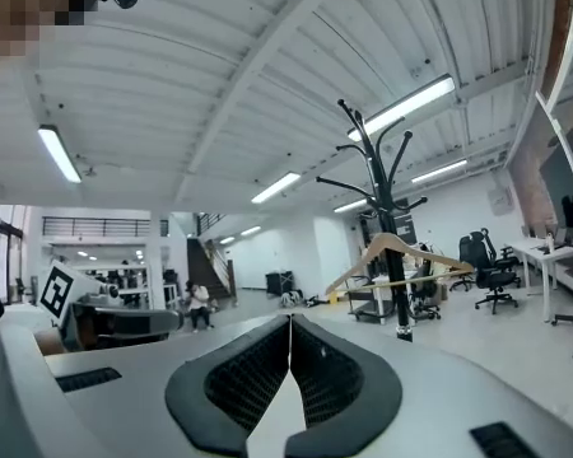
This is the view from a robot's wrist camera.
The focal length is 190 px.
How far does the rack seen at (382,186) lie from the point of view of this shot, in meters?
about 0.570 meters

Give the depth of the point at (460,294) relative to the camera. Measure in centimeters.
about 297.0 centimeters

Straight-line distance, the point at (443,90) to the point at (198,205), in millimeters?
about 4565 millimeters

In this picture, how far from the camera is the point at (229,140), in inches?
about 93.9 inches

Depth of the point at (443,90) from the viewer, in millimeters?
about 1211 millimeters

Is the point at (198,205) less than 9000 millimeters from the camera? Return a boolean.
true

